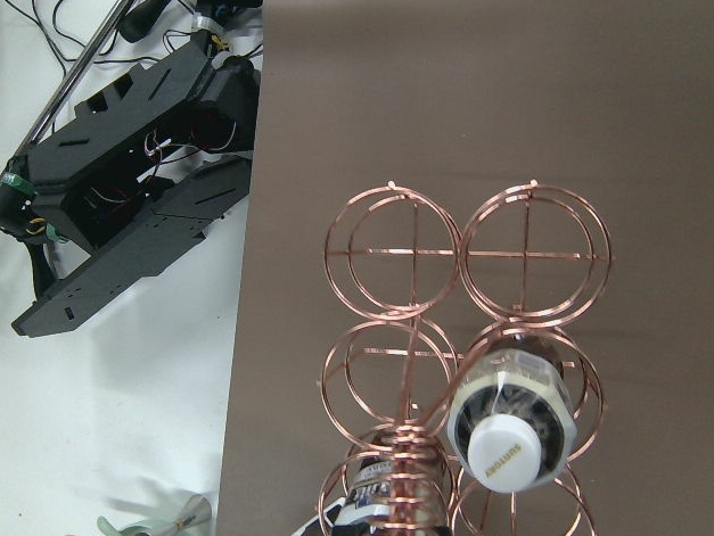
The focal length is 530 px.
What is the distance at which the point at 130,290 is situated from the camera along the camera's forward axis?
784 mm

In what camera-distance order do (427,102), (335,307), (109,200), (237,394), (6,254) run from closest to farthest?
(427,102) < (335,307) < (237,394) < (109,200) < (6,254)

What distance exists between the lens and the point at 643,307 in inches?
18.94

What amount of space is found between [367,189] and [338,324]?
14.9cm

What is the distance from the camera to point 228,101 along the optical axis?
59.1cm

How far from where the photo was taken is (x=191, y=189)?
0.585 meters

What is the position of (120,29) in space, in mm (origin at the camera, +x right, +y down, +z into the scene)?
(-334, -337, 746)

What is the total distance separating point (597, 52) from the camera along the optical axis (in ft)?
1.603

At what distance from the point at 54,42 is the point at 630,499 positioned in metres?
0.975

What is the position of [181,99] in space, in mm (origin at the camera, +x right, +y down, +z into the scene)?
(-188, -181, 569)

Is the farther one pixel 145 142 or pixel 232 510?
pixel 145 142

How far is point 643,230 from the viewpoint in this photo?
1.576ft

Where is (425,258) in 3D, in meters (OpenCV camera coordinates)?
(0.070, -0.009, 0.544)

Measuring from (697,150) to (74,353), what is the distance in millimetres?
852

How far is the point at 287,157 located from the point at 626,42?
349 millimetres

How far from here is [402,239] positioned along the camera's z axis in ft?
1.807

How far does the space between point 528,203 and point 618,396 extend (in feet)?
0.648

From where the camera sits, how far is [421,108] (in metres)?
0.541

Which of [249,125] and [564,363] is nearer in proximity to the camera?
[564,363]

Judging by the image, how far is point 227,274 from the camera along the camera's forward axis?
2.396 ft

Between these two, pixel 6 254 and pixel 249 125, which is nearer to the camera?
pixel 249 125

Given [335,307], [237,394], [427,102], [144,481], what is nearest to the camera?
[427,102]

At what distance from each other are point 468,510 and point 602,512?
12.6cm
